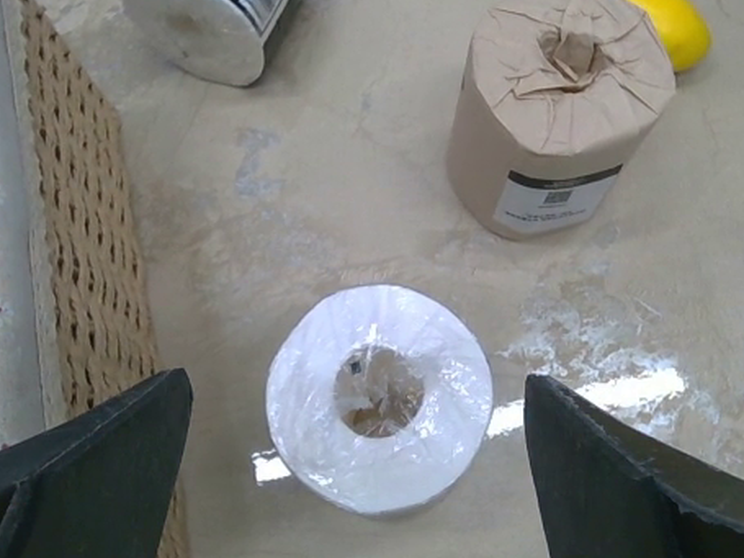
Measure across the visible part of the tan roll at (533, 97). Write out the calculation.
Real span ~ 9.9 cm
Edge pixels: (468, 54), (627, 161)
Span in pixels = sqrt((627 - 468)**2 + (161 - 54)**2) = 192 px
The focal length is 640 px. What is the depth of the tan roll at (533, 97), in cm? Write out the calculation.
Depth = focal length * real span / span in pixels = 640 * 9.9 / 192 = 33.0 cm
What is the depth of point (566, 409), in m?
0.118
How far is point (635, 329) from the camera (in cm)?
38.8
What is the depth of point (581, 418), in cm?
11.1
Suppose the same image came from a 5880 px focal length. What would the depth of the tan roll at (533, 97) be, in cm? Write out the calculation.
Depth = focal length * real span / span in pixels = 5880 * 9.9 / 192 = 303.2 cm
